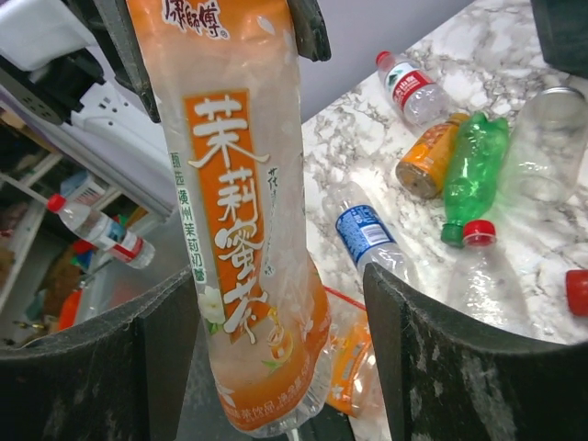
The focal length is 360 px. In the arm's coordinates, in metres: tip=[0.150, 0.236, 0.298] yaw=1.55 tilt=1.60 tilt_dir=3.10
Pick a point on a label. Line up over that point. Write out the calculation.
Label: at (362, 231)
Spot straight below the gripper: (451, 420)
Gap right in the image ~ -0.034 m
Gap up in the image ~ 0.199 m
Image right, in the arm's axes = (cos(yaw), sin(yaw)) = (cos(1.55), sin(1.55)) = (0.021, 1.000)
Image up, in the arm's axes = (-sin(yaw), cos(yaw)) = (-1.000, 0.021)
Move = gap right * image right + gap up * image up = -0.034 * (0.021, 1.000) + 0.199 * (-1.000, 0.021) = (-0.200, -0.030) m
Target = tip + move = (0.150, 0.236) + (-0.200, -0.030) = (-0.050, 0.206) m
Distance to move = sqrt((-0.200)**2 + (-0.030)**2) = 0.202 m
Lined up before moving (within 0.02 m)? 0.202 >= 0.02, so no
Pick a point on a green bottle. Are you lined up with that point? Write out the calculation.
Green bottle: at (482, 138)
Spot straight below the gripper: (451, 420)
Gap right in the image ~ 0.130 m
Gap up in the image ~ 0.264 m
Image right, in the arm's axes = (cos(yaw), sin(yaw)) = (cos(1.55), sin(1.55)) = (0.021, 1.000)
Image up, in the arm's axes = (-sin(yaw), cos(yaw)) = (-1.000, 0.021)
Move = gap right * image right + gap up * image up = 0.130 * (0.021, 1.000) + 0.264 * (-1.000, 0.021) = (-0.261, 0.136) m
Target = tip + move = (0.150, 0.236) + (-0.261, 0.136) = (-0.111, 0.372) m
Distance to move = sqrt((-0.261)**2 + 0.136**2) = 0.294 m
Lined up (within 0.02 m)? 0.294 >= 0.02, so no
